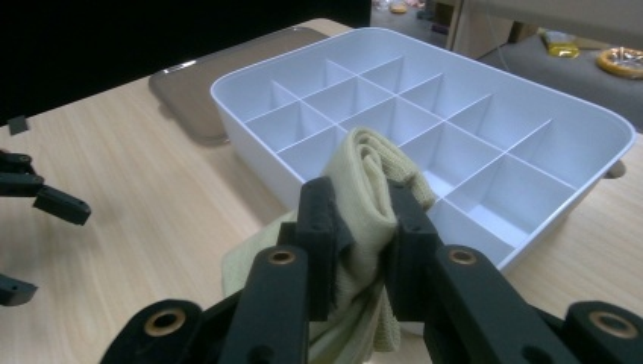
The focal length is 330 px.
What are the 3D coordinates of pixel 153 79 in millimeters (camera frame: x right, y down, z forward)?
(-258, -158, 506)

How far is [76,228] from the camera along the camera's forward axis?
31.2 centimetres

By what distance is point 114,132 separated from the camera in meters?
0.42

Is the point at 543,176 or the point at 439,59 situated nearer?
the point at 543,176

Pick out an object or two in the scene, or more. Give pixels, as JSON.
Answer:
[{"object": "folded yellow-green cloth", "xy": [369, 188]}]

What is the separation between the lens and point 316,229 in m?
0.07

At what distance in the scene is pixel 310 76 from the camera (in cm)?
40.5

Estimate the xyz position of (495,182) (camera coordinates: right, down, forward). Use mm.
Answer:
(151, 1, 284)

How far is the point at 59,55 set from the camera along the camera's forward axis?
669mm

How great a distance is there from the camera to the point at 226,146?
1.268ft

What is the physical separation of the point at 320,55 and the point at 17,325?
0.38m

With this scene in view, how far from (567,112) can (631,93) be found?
2.02 meters

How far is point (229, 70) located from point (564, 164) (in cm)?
45.6

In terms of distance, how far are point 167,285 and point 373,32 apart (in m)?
0.36

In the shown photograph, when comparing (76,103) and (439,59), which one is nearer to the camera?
(439,59)

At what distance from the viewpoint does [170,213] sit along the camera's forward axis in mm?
319

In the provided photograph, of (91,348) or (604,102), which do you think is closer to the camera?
(91,348)

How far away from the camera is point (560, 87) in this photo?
177.8 cm
